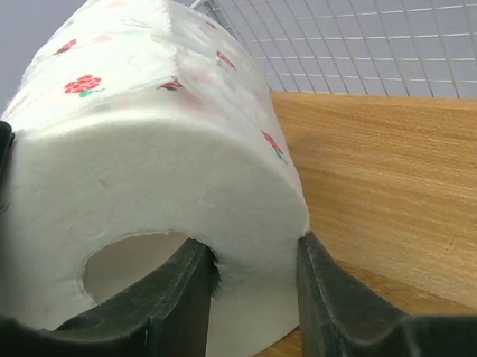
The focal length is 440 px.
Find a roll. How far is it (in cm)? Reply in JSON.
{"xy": [149, 146], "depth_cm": 10.1}
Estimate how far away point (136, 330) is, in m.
0.067
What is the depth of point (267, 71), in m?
0.286
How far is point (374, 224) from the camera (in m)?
0.178
